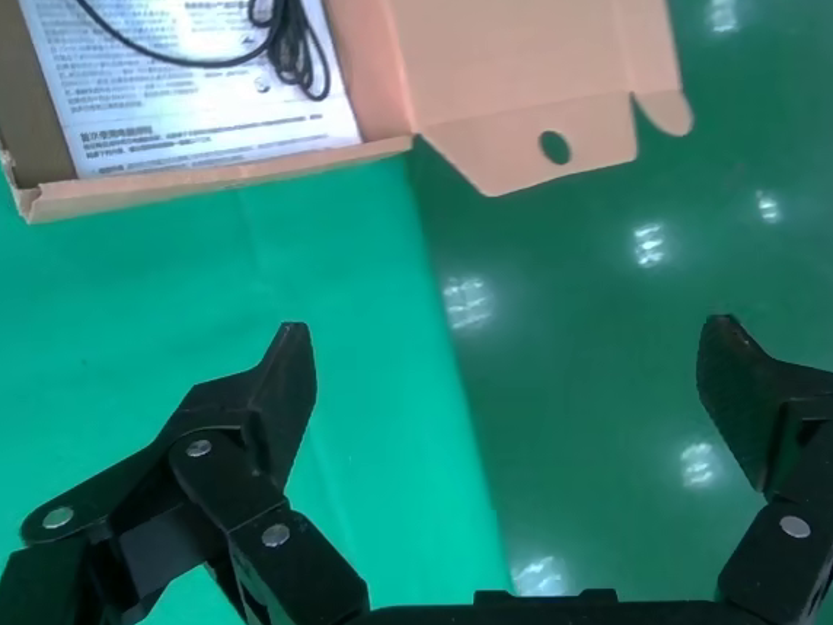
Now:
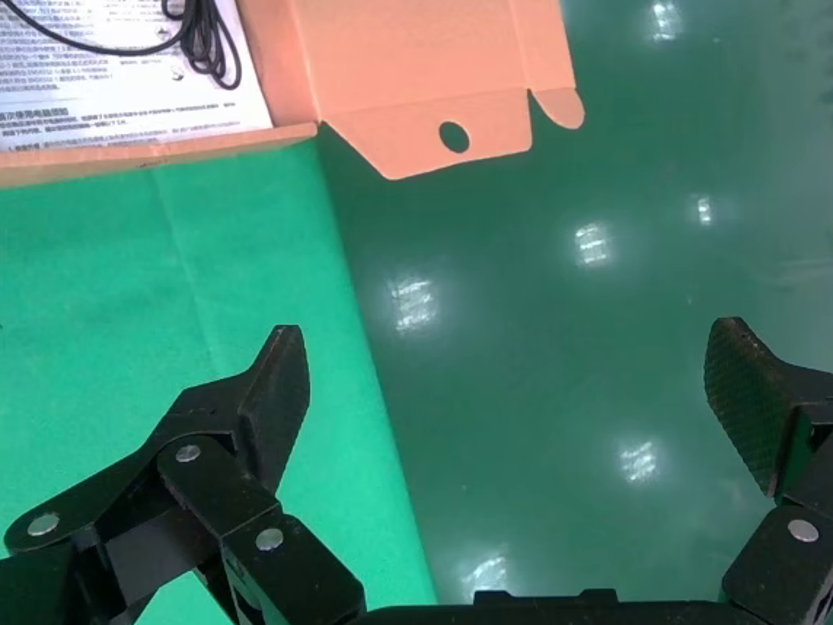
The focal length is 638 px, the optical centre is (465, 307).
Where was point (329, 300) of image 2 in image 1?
[416, 324]
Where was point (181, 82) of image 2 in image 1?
[267, 94]
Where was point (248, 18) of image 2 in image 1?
[336, 24]
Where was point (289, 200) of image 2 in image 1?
[375, 217]
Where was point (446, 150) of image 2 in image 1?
[547, 162]
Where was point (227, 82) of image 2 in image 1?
[315, 93]
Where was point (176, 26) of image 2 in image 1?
[263, 34]
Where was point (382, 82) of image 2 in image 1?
[478, 90]
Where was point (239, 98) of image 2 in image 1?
[326, 110]
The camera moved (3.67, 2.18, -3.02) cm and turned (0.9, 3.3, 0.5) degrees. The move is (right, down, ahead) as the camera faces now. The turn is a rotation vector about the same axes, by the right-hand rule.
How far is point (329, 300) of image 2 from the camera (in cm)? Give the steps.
Same point in image 1: (416, 324)
Lens distortion: small
With the camera's turn undone = (416, 324) rotated by (-0.9, -3.3, -0.5) degrees = (379, 335)
Disparity in x = 379 - 329 = 50 px
Pixels from centre = 379 - 465 = -86 px
Depth = (focal length * move right - pixels from centre * move ahead) / disparity = (638 * 3.67 - (-86) * (-3.02)) / 50 = (2341.46 - 259.72) / 50 = 2081.74 / 50 = 41.6 cm
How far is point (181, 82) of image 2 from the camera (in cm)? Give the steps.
Same point in image 1: (267, 94)
Lens distortion: small
With the camera's turn undone = (267, 94) rotated by (-0.9, -3.3, -0.5) degrees = (225, 103)
Disparity in x = 225 - 181 = 44 px
Pixels from centre = 225 - 465 = -240 px
Depth = (focal length * move right - pixels from centre * move ahead) / disparity = (638 * 3.67 - (-240) * (-3.02)) / 44 = (2341.46 - 724.8) / 44 = 1616.66 / 44 = 36.7 cm
